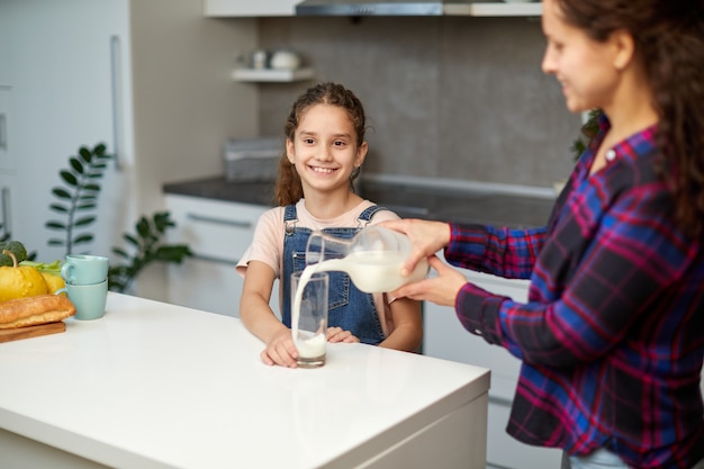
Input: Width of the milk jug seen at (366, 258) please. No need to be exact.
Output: 10 centimetres
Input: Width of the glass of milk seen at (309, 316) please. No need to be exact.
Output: 5 centimetres
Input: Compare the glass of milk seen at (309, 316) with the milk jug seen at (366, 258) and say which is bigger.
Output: the milk jug
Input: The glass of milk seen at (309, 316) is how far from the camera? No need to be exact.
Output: 230 centimetres
